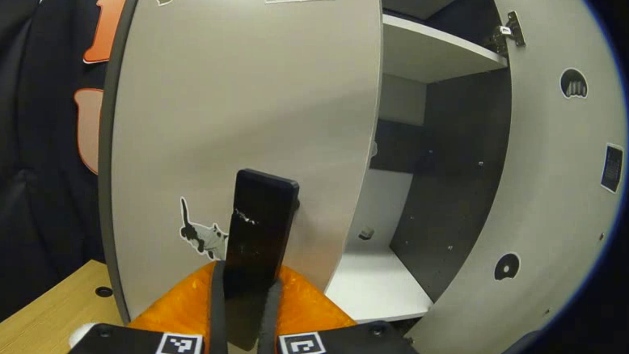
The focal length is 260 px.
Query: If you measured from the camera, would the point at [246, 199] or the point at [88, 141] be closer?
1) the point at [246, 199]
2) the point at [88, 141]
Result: 1
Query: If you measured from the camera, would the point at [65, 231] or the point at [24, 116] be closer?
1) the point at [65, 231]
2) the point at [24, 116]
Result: 2
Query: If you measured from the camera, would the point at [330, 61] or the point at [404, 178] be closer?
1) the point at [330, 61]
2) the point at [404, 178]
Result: 1
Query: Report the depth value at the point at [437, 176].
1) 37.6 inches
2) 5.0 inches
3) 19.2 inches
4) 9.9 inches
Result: 3
